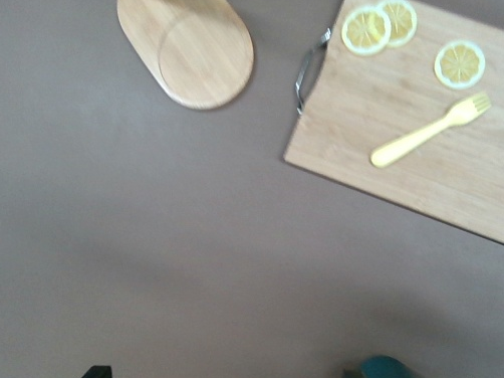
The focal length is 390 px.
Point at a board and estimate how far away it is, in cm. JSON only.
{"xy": [490, 178], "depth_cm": 48.8}
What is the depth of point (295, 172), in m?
0.524
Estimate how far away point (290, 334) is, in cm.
54.0
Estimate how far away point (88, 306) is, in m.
0.570
